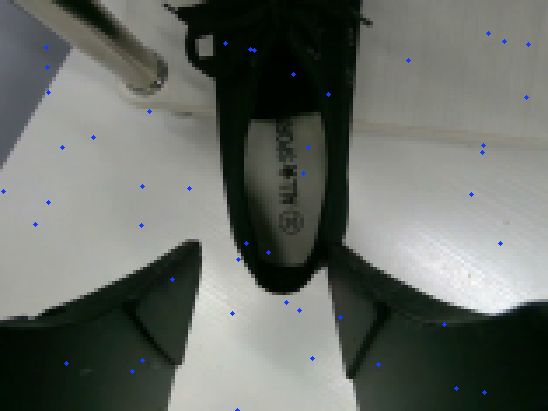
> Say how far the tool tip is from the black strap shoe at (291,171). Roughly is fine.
0.04 m
